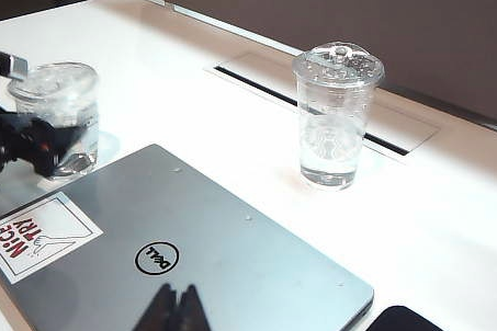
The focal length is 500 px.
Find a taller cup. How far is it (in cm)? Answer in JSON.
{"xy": [337, 75], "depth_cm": 50.8}
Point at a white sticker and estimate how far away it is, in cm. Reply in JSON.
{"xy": [30, 239], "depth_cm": 48.9}
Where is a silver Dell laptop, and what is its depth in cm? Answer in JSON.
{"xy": [81, 257], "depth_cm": 46.7}
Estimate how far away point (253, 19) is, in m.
0.941
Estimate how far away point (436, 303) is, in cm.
43.8
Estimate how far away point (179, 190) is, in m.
0.547
